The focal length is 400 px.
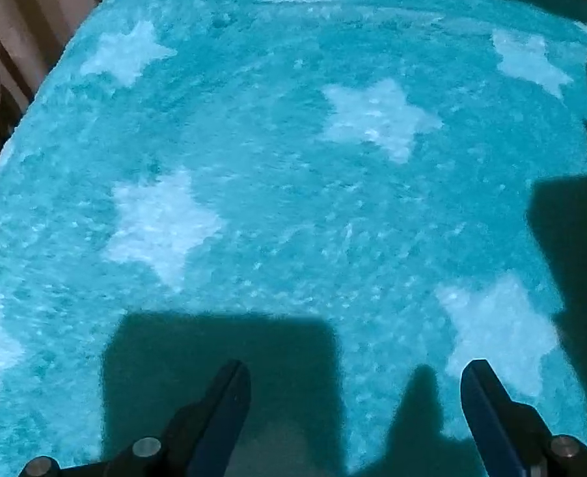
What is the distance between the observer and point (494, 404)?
80mm

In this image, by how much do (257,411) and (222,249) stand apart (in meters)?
0.07

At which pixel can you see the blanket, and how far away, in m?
[295,138], 0.179 m

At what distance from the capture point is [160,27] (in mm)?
205

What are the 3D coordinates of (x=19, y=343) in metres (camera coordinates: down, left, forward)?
(0.045, 0.129, 0.150)

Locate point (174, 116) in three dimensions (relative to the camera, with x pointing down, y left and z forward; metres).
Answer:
(-0.060, 0.059, 0.185)

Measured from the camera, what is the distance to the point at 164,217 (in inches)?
6.60

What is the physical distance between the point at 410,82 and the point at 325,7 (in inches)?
2.89

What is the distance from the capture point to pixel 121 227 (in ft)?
0.55

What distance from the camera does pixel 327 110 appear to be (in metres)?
0.18

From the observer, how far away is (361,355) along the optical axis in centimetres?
14.5

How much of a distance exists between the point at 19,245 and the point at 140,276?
0.248ft

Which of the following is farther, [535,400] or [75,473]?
[535,400]

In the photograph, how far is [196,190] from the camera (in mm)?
171

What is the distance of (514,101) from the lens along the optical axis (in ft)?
0.61

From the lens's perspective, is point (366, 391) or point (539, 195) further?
point (539, 195)

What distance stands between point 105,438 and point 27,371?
5.0 centimetres
